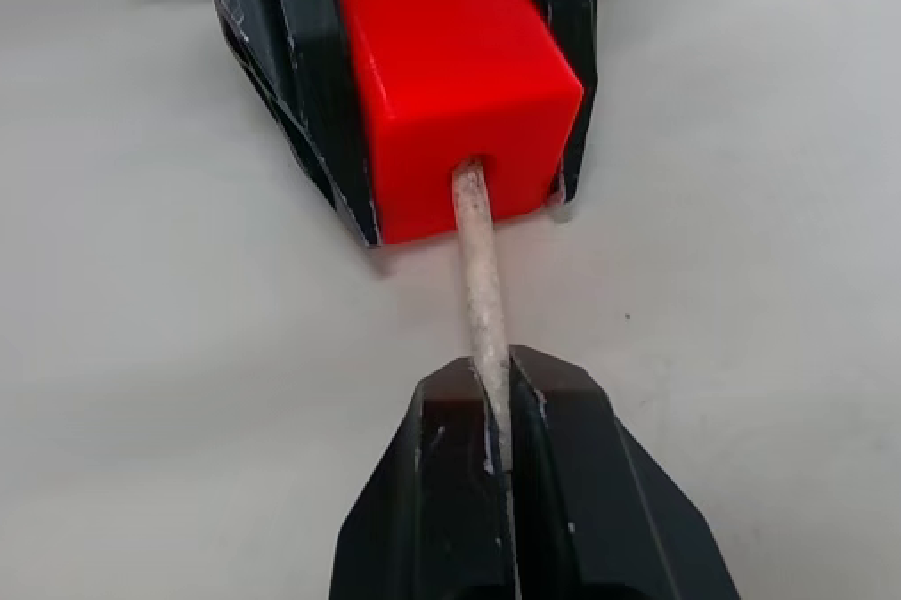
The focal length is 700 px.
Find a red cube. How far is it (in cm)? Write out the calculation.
Pixel: (463, 72)
Opposite edges: (363, 111), (574, 75)
Size in the image = sqrt((574 - 363)^2 + (111 - 75)^2) = 214 px
Real size: about 3.0 cm
Distance = focal length * real size / size in the image = 700 * 3.0 / 214 = 9.8 cm
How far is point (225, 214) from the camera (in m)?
0.11
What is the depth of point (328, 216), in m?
0.12
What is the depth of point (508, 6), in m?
0.10
